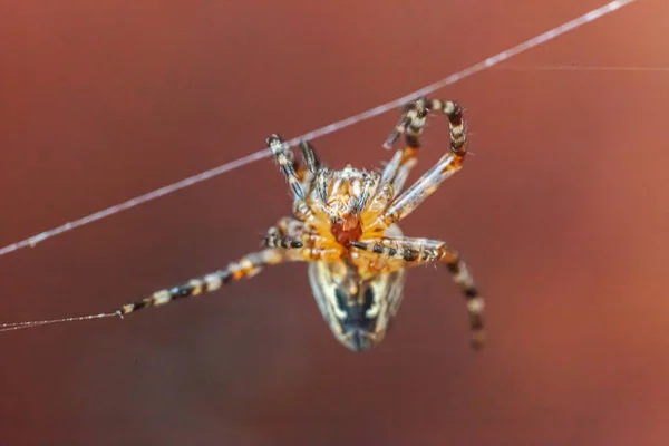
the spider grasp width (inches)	0.7
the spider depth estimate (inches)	2.2
